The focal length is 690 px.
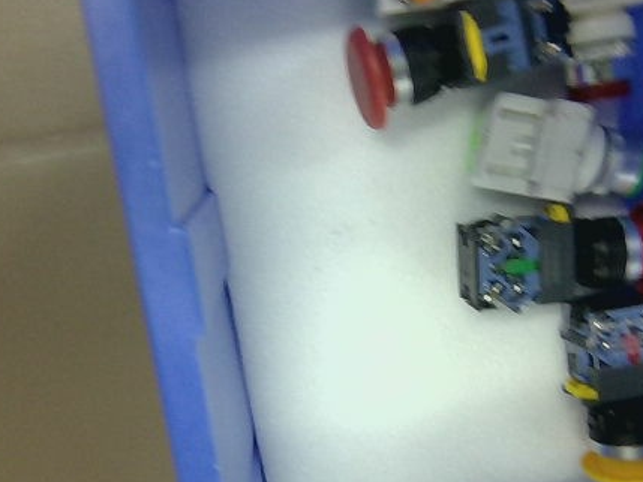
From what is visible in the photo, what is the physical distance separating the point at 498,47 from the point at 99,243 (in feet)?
0.613

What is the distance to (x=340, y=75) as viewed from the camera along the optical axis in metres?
0.278

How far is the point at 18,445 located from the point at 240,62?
0.204 meters

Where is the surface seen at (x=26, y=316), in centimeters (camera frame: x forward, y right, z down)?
(31.3, -13.4, 3.4)

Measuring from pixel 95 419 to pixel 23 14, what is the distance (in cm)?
18.2

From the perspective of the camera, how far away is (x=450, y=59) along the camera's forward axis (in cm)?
25.4

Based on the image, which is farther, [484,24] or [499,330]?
[499,330]

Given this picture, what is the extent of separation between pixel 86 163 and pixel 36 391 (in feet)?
0.355

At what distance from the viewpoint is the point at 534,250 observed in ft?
0.886

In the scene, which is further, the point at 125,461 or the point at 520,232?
the point at 125,461

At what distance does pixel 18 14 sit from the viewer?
0.290 metres

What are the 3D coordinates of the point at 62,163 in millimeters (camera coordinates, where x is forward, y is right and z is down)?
(303, -113, -33)

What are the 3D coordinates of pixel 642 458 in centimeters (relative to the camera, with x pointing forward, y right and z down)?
(27.3, 12.8, 8.7)

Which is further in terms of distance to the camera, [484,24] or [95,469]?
[95,469]

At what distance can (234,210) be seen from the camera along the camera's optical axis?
284 millimetres

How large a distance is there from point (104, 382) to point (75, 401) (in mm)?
16

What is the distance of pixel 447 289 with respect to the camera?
0.980ft

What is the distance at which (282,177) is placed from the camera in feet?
0.929

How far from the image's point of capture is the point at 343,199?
0.288 m

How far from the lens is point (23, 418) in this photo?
31.9cm
